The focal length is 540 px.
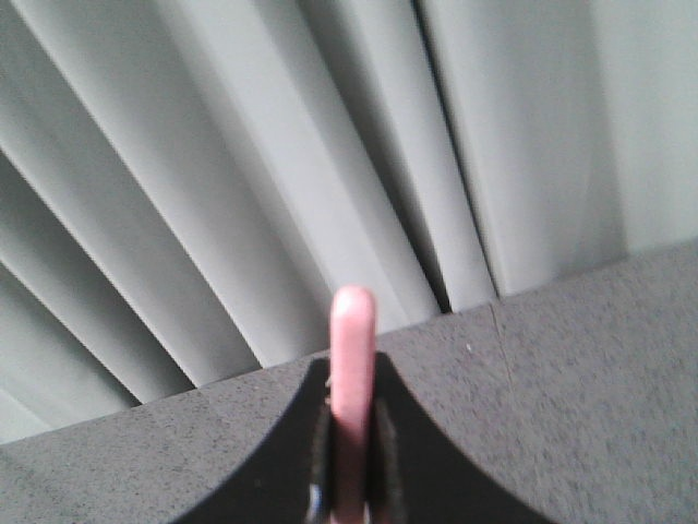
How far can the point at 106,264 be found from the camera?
0.484 m

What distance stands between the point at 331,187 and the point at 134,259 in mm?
203

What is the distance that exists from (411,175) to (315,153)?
7.7cm

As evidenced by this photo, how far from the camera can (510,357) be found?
40.7cm

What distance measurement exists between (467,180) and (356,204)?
0.091m

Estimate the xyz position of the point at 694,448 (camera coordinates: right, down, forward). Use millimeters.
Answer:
(193, 110, 300)

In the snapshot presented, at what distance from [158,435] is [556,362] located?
0.364 metres

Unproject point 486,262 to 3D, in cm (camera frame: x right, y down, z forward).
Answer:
(12.3, 1.1, 46.6)

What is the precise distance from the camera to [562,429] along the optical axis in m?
0.343

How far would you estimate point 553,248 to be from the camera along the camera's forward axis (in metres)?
0.452

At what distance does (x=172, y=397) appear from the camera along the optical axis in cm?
55.3

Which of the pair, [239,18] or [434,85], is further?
[434,85]

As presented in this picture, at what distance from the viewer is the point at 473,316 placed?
1.513 feet

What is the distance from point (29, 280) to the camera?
49.0 centimetres

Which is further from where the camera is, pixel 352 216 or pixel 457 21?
pixel 352 216

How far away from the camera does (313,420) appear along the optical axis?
3.37 inches

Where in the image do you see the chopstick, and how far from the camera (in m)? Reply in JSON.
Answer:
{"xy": [351, 371], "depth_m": 0.089}
